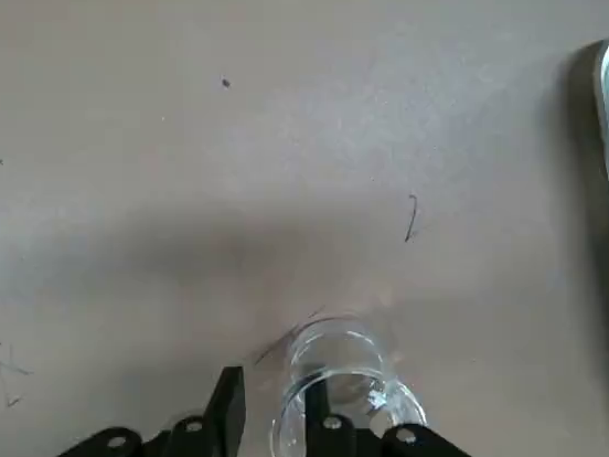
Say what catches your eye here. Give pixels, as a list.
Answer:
- measuring cup (334, 393)

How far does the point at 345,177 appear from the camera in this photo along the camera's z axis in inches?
7.21

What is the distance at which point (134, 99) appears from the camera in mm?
179

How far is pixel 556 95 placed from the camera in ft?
0.589

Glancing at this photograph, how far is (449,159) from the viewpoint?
0.183 meters

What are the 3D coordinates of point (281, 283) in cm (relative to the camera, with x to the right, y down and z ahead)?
(-1.0, 2.4, 18.7)

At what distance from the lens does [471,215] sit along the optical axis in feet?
0.607

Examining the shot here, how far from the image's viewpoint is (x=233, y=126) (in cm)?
18.0

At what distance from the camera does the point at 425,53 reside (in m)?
0.178

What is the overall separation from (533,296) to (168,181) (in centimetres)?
16.7

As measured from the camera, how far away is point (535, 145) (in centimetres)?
18.2

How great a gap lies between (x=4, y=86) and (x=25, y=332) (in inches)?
4.21

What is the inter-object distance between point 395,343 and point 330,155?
8.8cm

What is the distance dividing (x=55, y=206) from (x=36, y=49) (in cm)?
6.6

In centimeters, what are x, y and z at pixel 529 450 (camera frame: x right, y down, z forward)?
(10.4, 10.3, 19.5)
